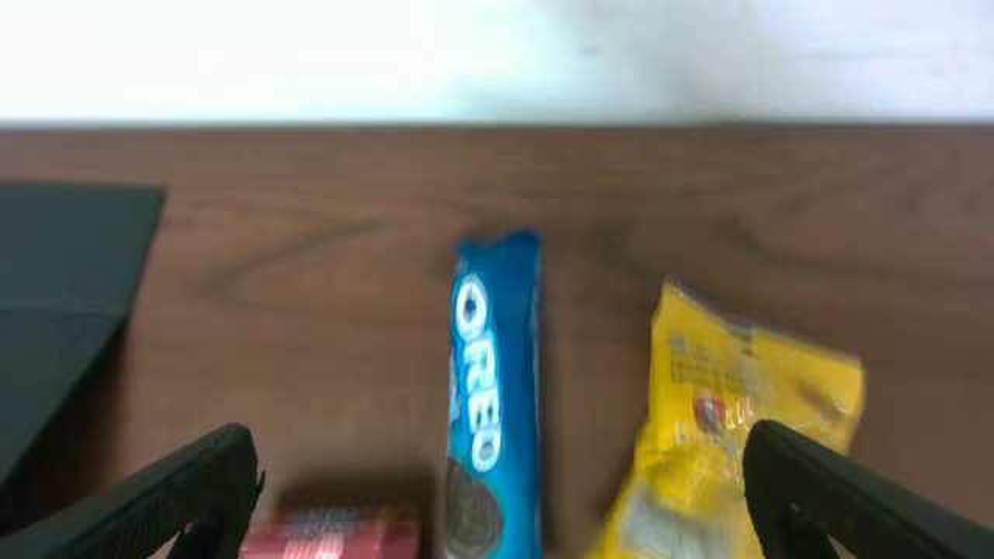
Q: Trimming the image from the bottom edge upward, which of the yellow snack packet near (740, 374) or the blue Oreo pack stays visible longer?
[1] the blue Oreo pack
[2] the yellow snack packet
A: 2
Q: To carry the blue Oreo pack over to the yellow snack packet near (740, 374), should the arm head toward the right side of the frame?
[1] yes
[2] no
A: 1
Q: In image pixels, stepping by dx = x of the blue Oreo pack minus x of the yellow snack packet near (740, 374) moves you which way, left or right?
[1] right
[2] left
A: 2
